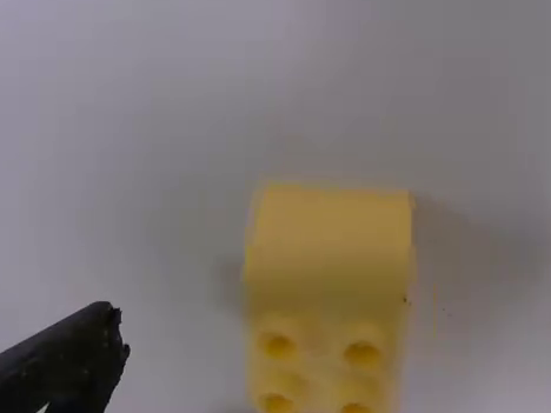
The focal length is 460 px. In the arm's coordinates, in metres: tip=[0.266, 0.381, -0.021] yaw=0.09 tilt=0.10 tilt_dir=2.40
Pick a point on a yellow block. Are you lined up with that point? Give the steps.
Yellow block: pixel (329, 281)
Spot straight below the gripper: (343, 326)
Offset right in the picture ~ -0.003 m
Offset up in the picture ~ 0.016 m
Picture right, in the arm's axes = (cos(yaw), sin(yaw)) = (cos(0.09), sin(0.09)) = (0.996, 0.090)
Picture up, in the arm's axes = (-sin(yaw), cos(yaw)) = (-0.090, 0.996)
Move = offset right * picture right + offset up * picture up = -0.003 * (0.996, 0.090) + 0.016 * (-0.090, 0.996) = (-0.004, 0.016) m
New position = tip + move = (0.266, 0.381) + (-0.004, 0.016) = (0.262, 0.397) m
Distance to move = sqrt((-0.004)**2 + 0.016**2) = 0.016 m
Lined up (within 0.02 m)? 0.016 < 0.02, so yes
